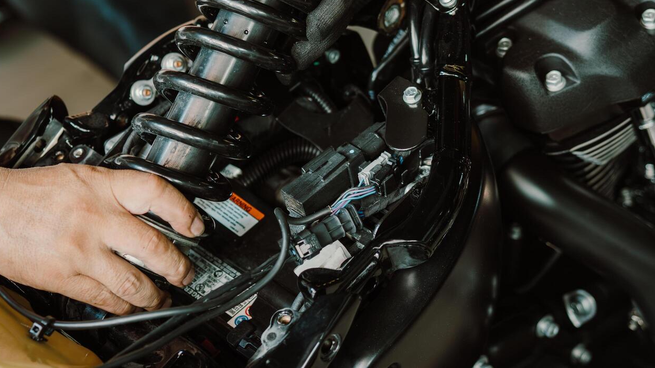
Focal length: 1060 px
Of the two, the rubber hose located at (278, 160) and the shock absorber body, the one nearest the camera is the shock absorber body.
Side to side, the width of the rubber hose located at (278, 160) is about 0.7 inches.
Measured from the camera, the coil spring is 28.6 inches away.
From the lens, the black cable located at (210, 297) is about 27.7 inches away.
